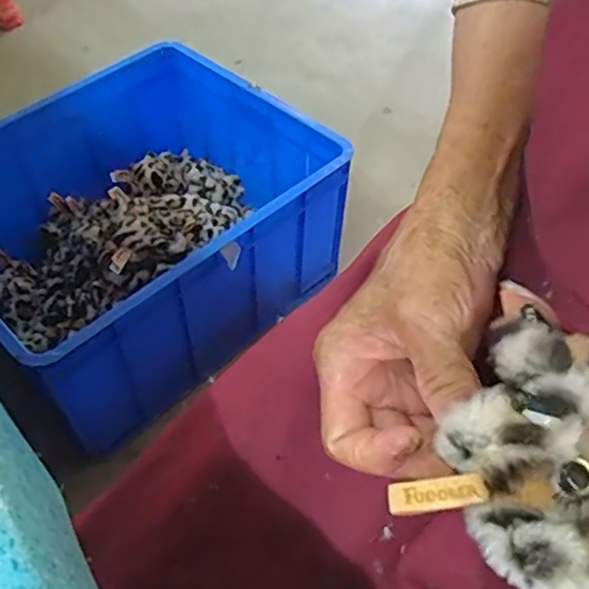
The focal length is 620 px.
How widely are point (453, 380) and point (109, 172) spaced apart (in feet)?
3.397

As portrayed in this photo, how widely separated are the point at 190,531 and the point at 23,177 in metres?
0.924

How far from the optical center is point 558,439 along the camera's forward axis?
20.8cm

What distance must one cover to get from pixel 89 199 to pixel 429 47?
985 mm

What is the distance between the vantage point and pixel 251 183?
1.200m

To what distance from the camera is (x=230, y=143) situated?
3.958 ft

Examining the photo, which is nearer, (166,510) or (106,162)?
(166,510)

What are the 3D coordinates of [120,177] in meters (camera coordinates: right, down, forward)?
(-0.322, -0.216, 1.135)

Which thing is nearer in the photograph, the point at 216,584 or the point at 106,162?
the point at 216,584

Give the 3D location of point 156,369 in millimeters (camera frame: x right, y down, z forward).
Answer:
(-204, 111, 906)

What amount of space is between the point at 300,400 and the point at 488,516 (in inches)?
5.30

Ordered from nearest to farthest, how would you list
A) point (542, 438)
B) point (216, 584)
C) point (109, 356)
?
point (542, 438) < point (216, 584) < point (109, 356)

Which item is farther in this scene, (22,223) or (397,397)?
(22,223)

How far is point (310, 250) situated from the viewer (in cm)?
104.7

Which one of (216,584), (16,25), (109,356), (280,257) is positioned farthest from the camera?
(16,25)

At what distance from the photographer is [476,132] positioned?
0.991 feet

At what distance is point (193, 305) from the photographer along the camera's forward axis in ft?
2.876

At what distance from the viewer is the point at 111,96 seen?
3.653 feet

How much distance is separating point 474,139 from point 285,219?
0.635m

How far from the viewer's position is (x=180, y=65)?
3.785 ft

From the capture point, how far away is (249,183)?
47.20 inches

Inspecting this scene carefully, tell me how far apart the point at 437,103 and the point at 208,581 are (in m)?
1.417

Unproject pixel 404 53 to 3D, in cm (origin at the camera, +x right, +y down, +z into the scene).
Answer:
(28.4, -62.7, 164.5)
